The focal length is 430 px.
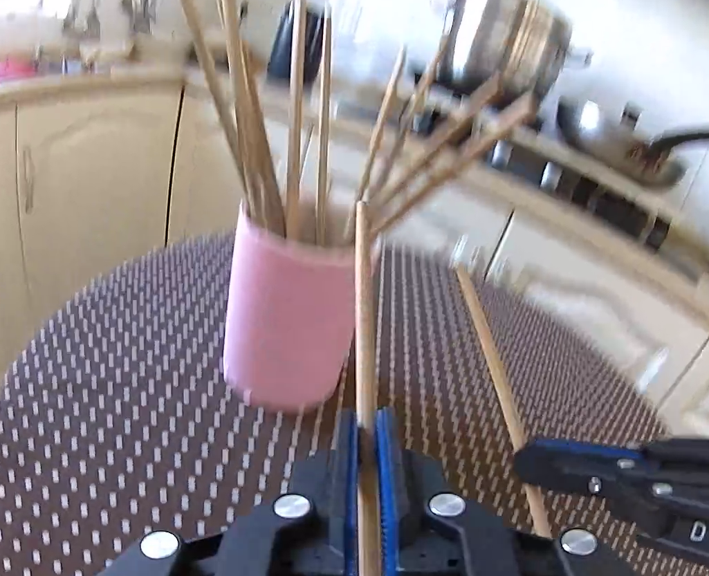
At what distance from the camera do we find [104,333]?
26.7 centimetres

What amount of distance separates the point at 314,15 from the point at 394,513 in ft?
3.955

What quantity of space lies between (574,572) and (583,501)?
246 millimetres

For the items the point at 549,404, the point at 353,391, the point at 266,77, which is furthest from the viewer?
the point at 266,77

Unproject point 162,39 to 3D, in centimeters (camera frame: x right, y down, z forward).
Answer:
(-63.5, -83.1, 113.2)

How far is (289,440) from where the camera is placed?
241mm

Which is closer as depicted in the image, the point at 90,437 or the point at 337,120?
the point at 90,437

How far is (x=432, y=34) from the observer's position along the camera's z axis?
1142mm

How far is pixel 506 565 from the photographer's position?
0.191 feet

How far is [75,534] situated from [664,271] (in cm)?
76.1

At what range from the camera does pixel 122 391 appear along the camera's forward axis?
0.233 meters

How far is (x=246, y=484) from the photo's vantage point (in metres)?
0.207

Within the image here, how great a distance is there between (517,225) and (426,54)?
32.06 inches

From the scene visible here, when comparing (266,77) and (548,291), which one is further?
(266,77)

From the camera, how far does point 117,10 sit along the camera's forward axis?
1.053 meters

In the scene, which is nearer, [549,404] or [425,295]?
[549,404]

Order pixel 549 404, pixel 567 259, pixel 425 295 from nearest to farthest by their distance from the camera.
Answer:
pixel 549 404 < pixel 425 295 < pixel 567 259

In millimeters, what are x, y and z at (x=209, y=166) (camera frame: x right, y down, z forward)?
(-347, -295, 952)

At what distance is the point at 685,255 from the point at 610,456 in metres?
0.922

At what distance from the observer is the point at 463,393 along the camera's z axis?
0.320 metres

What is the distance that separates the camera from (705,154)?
84.0 cm

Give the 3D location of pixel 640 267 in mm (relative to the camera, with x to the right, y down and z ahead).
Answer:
(454, -39, 569)

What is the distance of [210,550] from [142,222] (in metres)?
1.080
